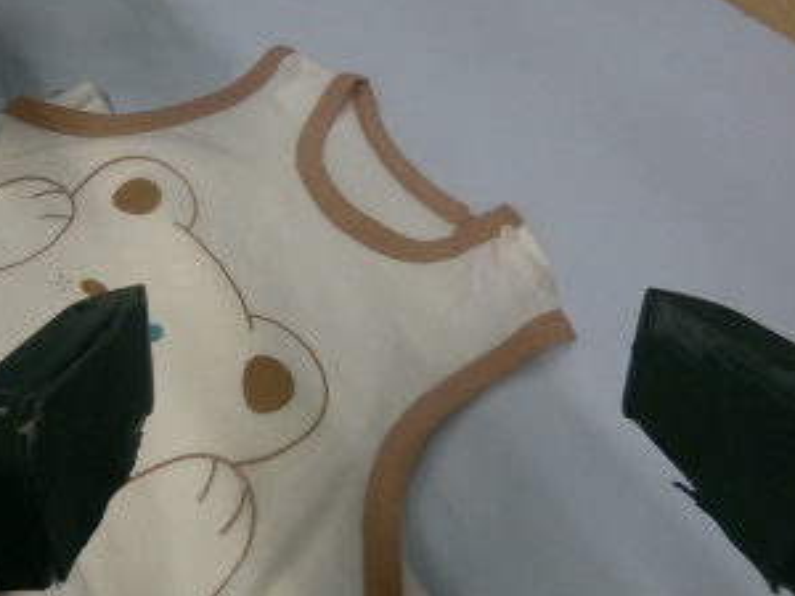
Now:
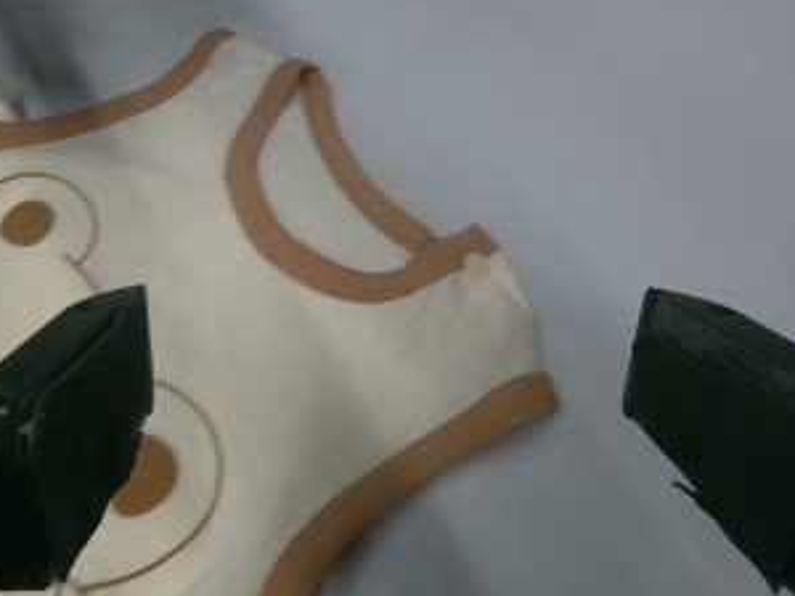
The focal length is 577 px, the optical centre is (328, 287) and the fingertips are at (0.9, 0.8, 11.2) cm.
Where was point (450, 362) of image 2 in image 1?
[493, 304]
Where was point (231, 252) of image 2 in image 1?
[310, 223]
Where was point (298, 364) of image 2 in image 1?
[373, 307]
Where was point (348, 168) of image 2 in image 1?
[397, 160]
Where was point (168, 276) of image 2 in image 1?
[260, 241]
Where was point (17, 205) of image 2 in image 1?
[126, 182]
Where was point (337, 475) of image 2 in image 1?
[416, 386]
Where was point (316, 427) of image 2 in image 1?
[394, 352]
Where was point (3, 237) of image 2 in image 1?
[119, 207]
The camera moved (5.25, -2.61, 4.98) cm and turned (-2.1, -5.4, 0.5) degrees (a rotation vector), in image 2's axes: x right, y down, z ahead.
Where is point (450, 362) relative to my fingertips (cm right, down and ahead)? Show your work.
Same point in image 1: (493, 304)
Lens distortion: small
Without the rotation = (493, 304) rotated by (2.1, 5.4, -0.5) degrees = (554, 281)
Disparity in x = 554 − 450 = 104 px
Pixels from centre = 554 − 328 = 226 px
Depth = (focal length × move right − pixels from centre × move ahead) / disparity = (577 × 5.25 − 226 × 4.98) / 104 = (3029.25 − 1125.48) / 104 = 1903.77 / 104 = 18.3 cm
Right of the camera = (x − centre x) × depth / focal length = (450 − 328) × 18.3 / 577 = 3.9 cm
Down from the camera = (y − centre y) × depth / focal length = (362 − 287) × 18.3 / 577 = 2.4 cm
Offset = (right, down, depth) − fingertips = (3.9, 2.4, 18.3) − (0.9, 0.8, 11.2) = (3.0, 1.6, 7.1) cm
If I closed now, would that point be between the fingertips? no
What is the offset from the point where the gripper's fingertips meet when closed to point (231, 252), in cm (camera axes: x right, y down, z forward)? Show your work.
Same point in image 1: (310, 223)
Lens distortion: small
Without the rotation = (310, 223) rotated by (2.1, 5.4, -0.5) degrees = (364, 201)
Disparity in x = 364 − 231 = 133 px
Pixels from centre = 364 − 328 = 36 px
Depth = (focal length × move right − pixels from centre × move ahead) / disparity = (577 × 5.25 − 36 × 4.98) / 133 = (3029.25 − 179.28) / 133 = 2849.97 / 133 = 21.4 cm
Right of the camera = (x − centre x) × depth / focal length = (231 − 328) × 21.4 / 577 = -3.6 cm
Down from the camera = (y − centre y) × depth / focal length = (252 − 287) × 21.4 / 577 = -1.3 cm
Offset = (right, down, depth) − fingertips = (-3.6, -1.3, 21.4) − (0.9, 0.8, 11.2) = (-4.5, -2.1, 10.2) cm
If I closed now, would that point be between the fingertips? no
